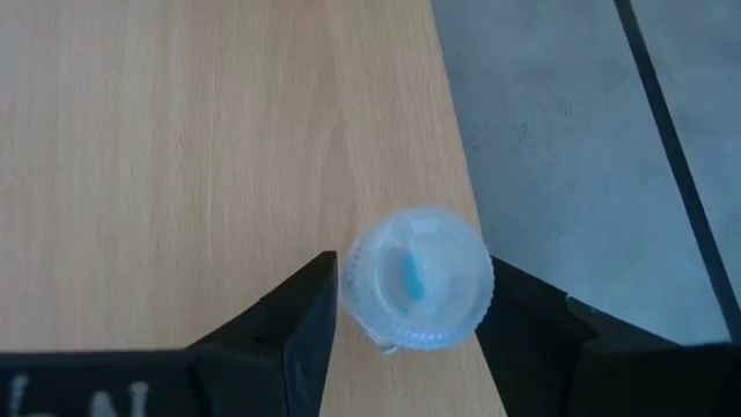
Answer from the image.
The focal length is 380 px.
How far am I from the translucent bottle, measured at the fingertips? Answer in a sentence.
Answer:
That's about 1.1 inches.
